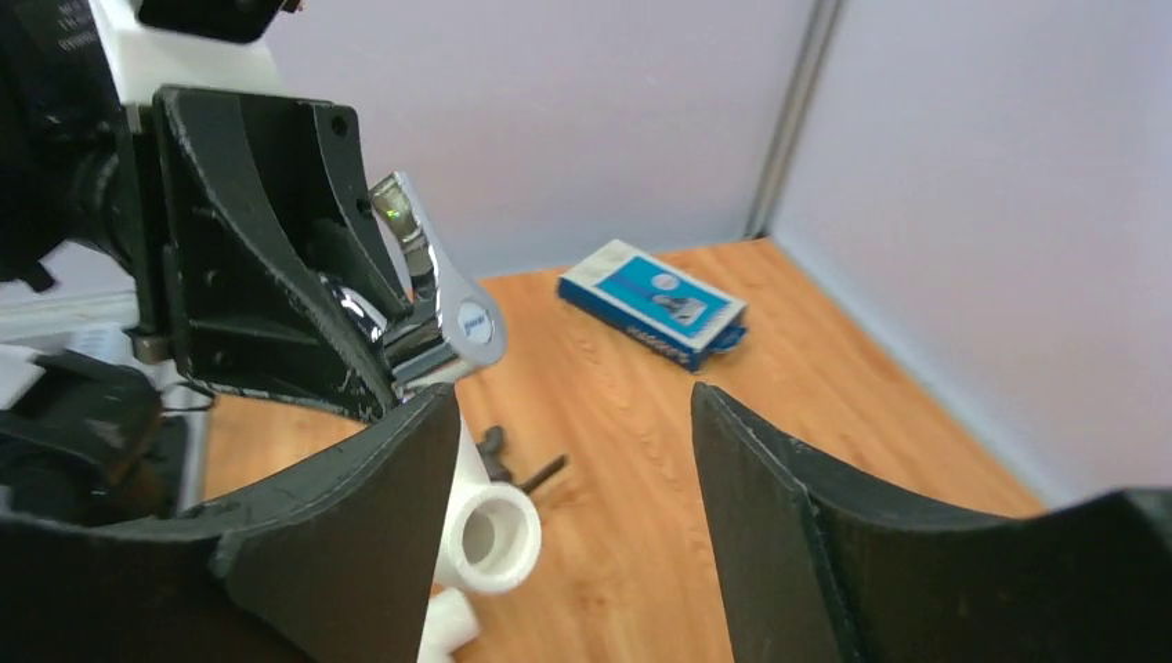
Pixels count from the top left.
Question: Dragging both straight at the camera, does the white elbow fitting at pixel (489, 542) reach it before the blue package?
A: no
B: yes
Answer: B

Question: Suppose a radar at the camera lens pinged once. Would the echo off the white elbow fitting arrive before the echo off the blue package?
A: no
B: yes
Answer: B

Question: With y measured upward from the image's bottom edge, is the y of the blue package greater than the y of the white elbow fitting?
A: yes
B: no
Answer: A

